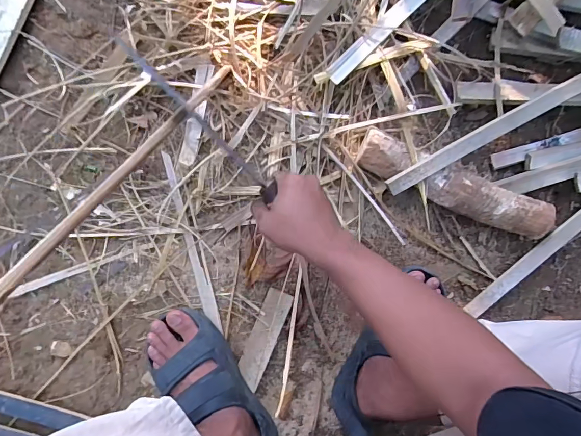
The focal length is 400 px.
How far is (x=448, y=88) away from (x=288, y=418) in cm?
57.4

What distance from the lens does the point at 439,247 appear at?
2.115ft

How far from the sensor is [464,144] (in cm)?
58.7

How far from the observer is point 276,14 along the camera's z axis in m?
0.64

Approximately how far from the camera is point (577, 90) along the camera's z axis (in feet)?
1.91

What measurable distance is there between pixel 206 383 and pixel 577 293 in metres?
0.64

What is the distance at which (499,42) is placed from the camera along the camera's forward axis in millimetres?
645

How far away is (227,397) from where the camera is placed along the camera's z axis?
52.1 cm

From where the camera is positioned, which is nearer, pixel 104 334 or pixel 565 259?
pixel 104 334

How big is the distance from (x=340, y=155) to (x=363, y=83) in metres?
0.11

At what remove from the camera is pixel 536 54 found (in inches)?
26.00

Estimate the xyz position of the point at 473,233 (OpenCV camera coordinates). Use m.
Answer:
(0.306, 0.029, 0.649)

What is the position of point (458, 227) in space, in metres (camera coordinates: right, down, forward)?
(0.278, 0.018, 0.644)

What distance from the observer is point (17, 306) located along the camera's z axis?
23.59 inches

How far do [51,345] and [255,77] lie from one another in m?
0.50

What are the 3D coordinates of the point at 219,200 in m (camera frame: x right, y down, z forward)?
(-0.106, -0.024, 0.616)

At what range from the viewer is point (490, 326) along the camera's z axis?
0.47 m

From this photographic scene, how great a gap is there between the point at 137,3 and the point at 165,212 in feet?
0.98

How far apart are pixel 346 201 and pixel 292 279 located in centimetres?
15.0

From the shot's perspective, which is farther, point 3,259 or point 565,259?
point 565,259
